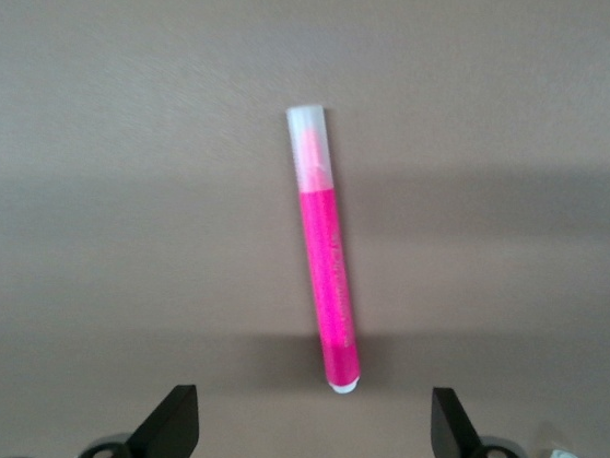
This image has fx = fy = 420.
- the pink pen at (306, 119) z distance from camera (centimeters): 17.8
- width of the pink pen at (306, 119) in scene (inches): 0.6
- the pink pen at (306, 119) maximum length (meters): 0.131
